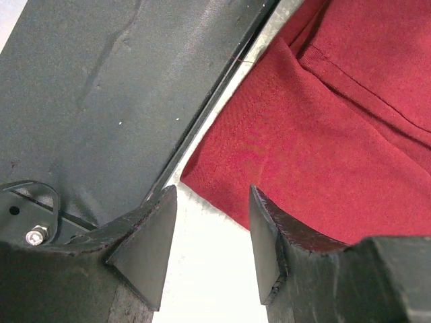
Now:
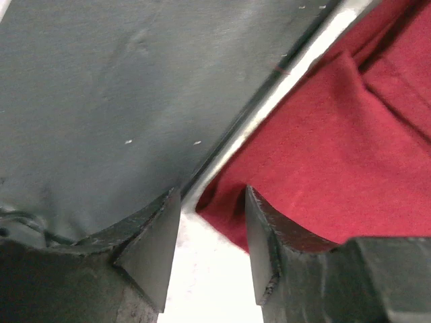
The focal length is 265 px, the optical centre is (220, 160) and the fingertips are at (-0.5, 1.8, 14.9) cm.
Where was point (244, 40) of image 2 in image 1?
[206, 34]
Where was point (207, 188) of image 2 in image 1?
[189, 159]
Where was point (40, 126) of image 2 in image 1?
[45, 114]
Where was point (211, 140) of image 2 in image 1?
[188, 116]
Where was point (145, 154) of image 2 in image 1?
[134, 132]
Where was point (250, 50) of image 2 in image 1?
[211, 41]
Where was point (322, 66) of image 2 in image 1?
[267, 52]
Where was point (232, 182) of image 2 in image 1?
[209, 153]
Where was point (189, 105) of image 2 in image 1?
[168, 89]
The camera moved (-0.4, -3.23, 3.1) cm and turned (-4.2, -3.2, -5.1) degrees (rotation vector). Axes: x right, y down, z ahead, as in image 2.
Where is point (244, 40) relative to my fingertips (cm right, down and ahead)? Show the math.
Match in image 1: (206, 34)
Lens distortion: small
With the camera's turn undone = (206, 34) rotated by (4.2, 3.2, 5.1) degrees = (233, 9)
Parallax in y = 9 - 40 = -31 px
Pixels from centre = 9 - 160 = -151 px
Depth = (focal length * move down - pixels from centre * move ahead) / parallax = (265 * (-3.23) - (-151) * 3.1) / (-31) = (-855.95 - (-468.1)) / (-31) = -387.85 / (-31) = 12.5 cm
Right of the camera = (x - centre x) * depth / focal length = (244 - 220) * 12.5 / 265 = 1.1 cm
Down from the camera = (y - centre y) * depth / focal length = (40 - 160) * 12.5 / 265 = -5.7 cm
From the fingertips = (right, down, depth) - fingertips = (1.1, -5.7, 12.5) - (-0.5, 1.8, 14.9) = (1.6, -7.5, -2.4) cm
Is that point where the fingertips would close? no
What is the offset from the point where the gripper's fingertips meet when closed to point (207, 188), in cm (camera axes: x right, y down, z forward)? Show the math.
Match in image 1: (189, 159)
Lens distortion: small
With the camera's turn undone = (189, 159) rotated by (4.2, 3.2, 5.1) degrees = (205, 138)
Parallax in y = 138 - 188 = -50 px
Pixels from centre = 138 - 160 = -22 px
Depth = (focal length * move down - pixels from centre * move ahead) / parallax = (265 * (-3.23) - (-22) * 3.1) / (-50) = (-855.95 - (-68.2)) / (-50) = -787.75 / (-50) = 15.8 cm
Right of the camera = (x - centre x) * depth / focal length = (207 - 220) * 15.8 / 265 = -0.8 cm
Down from the camera = (y - centre y) * depth / focal length = (188 - 160) * 15.8 / 265 = 1.7 cm
From the fingertips = (right, down, depth) - fingertips = (-0.8, 1.7, 15.8) - (-0.5, 1.8, 14.9) = (-0.3, -0.1, 0.9) cm
Is that point where the fingertips would close? maybe
